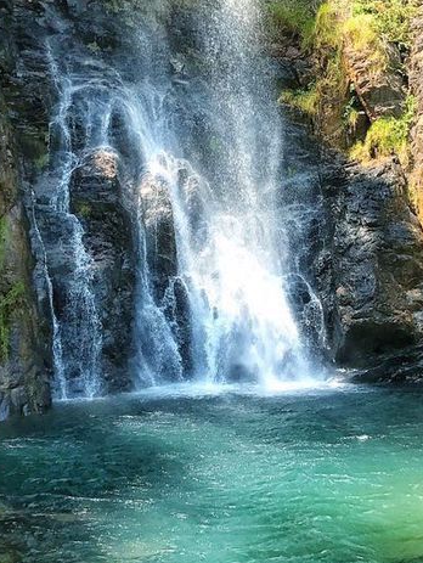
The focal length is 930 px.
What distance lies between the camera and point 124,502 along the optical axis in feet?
38.6

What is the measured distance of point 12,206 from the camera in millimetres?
18414

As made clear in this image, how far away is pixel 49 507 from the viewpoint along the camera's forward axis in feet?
37.9

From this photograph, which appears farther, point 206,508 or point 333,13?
point 333,13

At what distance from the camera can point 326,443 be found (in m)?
14.3

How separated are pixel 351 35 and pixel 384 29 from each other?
31.2 inches

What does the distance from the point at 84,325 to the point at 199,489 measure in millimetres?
7217

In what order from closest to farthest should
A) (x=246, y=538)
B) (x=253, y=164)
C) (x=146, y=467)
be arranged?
1. (x=246, y=538)
2. (x=146, y=467)
3. (x=253, y=164)

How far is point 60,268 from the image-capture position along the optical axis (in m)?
18.9

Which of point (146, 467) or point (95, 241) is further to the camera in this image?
point (95, 241)

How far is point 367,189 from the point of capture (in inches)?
800

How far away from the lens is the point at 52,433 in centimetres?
1535

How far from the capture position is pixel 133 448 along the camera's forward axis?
14.2 m

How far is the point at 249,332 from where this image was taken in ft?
65.2

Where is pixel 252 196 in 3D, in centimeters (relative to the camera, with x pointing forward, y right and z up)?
(2180, 96, 202)

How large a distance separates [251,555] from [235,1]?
58.6 ft

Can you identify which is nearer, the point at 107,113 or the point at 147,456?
the point at 147,456

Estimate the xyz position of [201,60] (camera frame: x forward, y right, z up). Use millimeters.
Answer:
(23611, -277, 5734)

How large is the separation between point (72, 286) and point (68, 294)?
0.61 feet

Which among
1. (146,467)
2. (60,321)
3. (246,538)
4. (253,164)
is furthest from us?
(253,164)

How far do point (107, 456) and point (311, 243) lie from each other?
8734mm

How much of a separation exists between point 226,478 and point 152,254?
7887mm

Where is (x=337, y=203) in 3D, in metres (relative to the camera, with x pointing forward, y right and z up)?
(20.75, 2.84, 1.76)
